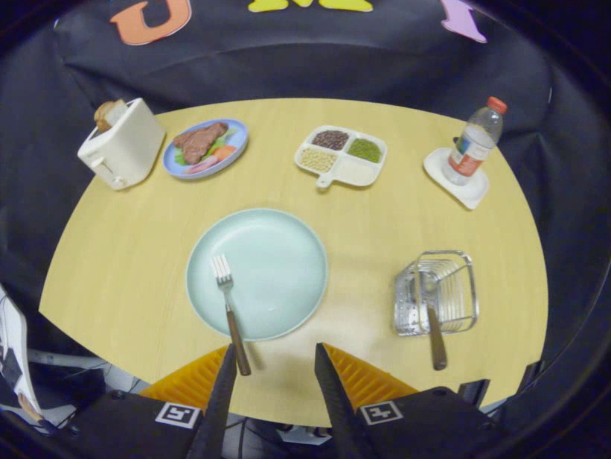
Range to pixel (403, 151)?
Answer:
~461 mm
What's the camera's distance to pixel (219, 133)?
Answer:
~479 mm
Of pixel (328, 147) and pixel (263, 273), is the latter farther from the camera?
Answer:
no
